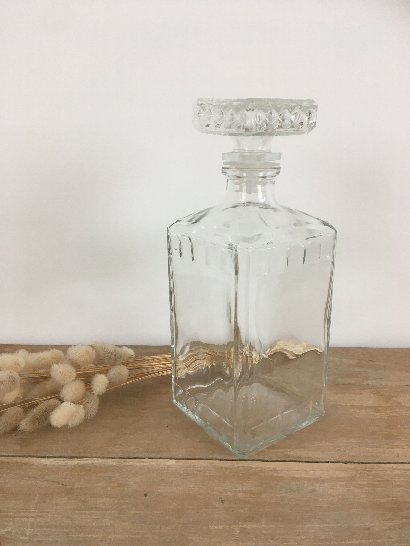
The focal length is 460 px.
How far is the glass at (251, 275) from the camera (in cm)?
33.6
